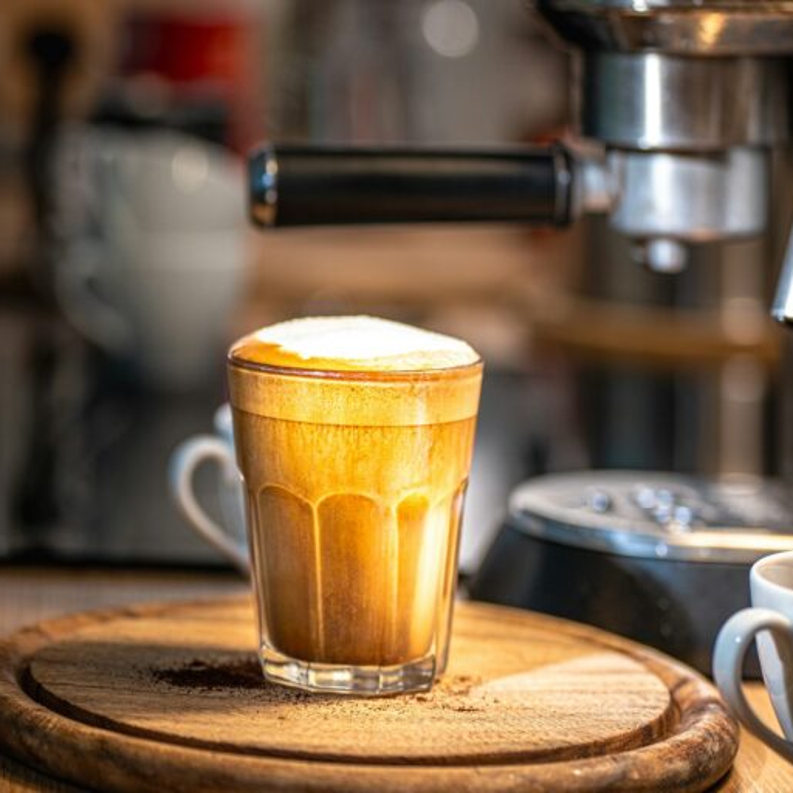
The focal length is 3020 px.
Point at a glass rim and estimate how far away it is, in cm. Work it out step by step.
Position in the image: (357, 372)
Edge pixels: (226, 360), (484, 366)
Apparent size = √((484 − 226)² + (366 − 360)²) = 258 px
Physical size ≈ 7.6 cm
Depth = focal length × physical size ÷ apparent size = 3020 × 7.6 ÷ 258 = 89.0 cm
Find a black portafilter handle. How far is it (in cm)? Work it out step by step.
Position in the image: (411, 185)
Edge pixels: (250, 185), (572, 185)
Apparent size = 572 − 250 = 322 px
Physical size ≈ 11.2 cm
Depth = focal length × physical size ÷ apparent size = 3020 × 11.2 ÷ 322 = 105.0 cm
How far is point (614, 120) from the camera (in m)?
1.034
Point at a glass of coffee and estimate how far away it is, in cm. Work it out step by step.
Position in the image: (353, 497)
Edge pixels: (350, 318), (357, 693)
Apparent size = √((357 − 350)² + (693 − 318)²) = 375 px
Physical size ≈ 11.3 cm
Depth = focal length × physical size ÷ apparent size = 3020 × 11.3 ÷ 375 = 91.0 cm
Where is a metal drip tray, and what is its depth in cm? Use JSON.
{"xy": [677, 514], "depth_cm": 105.2}
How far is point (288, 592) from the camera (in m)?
0.917
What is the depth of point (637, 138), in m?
1.029
